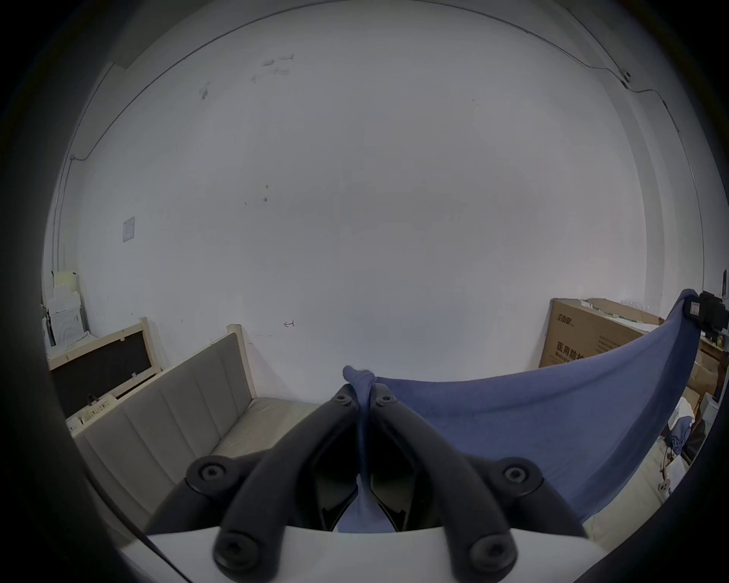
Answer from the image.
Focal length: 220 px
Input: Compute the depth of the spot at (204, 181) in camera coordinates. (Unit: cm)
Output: 80.2 cm.
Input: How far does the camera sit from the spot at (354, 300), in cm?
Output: I'd estimate 86.0 cm.
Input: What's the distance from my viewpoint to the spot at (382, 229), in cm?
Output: It's roughly 80.6 cm from the lens.
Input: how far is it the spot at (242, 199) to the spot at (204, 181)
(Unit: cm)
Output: Close to 30.0 cm.
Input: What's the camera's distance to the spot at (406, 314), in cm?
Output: Close to 85.7 cm.
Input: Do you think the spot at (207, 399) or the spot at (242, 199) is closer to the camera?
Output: The spot at (207, 399) is nearer.
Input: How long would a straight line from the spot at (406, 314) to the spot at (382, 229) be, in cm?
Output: About 35.0 cm, straight-line.
